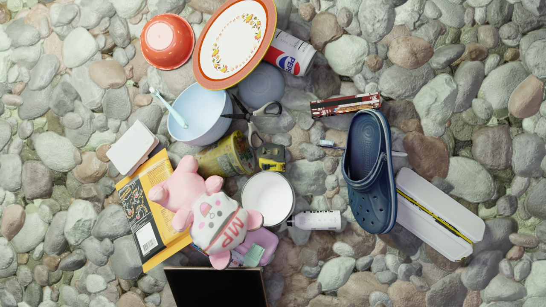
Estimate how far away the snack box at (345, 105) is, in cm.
82.2
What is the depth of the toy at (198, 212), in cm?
77.4
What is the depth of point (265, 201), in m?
0.795
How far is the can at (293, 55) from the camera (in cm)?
82.7
